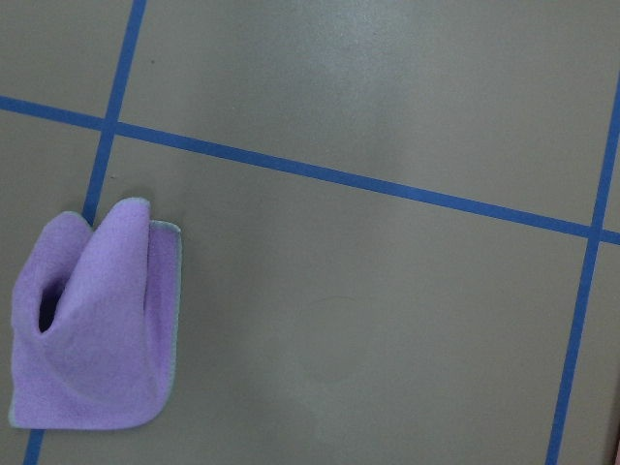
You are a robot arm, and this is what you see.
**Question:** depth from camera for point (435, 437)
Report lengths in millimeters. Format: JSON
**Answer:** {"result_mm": 356}

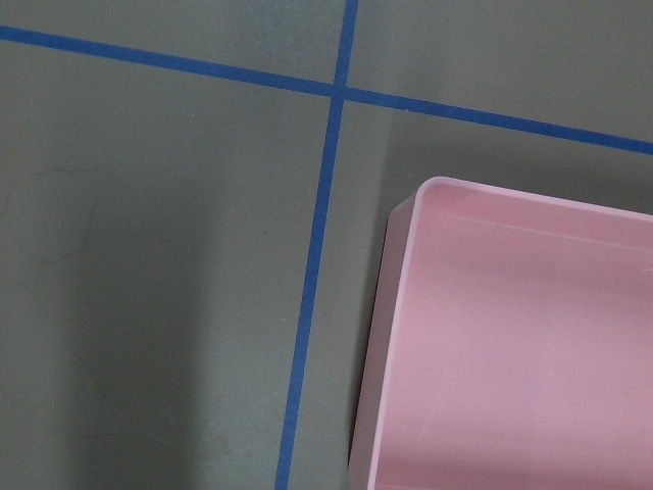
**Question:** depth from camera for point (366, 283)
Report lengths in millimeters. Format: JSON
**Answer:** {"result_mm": 373}

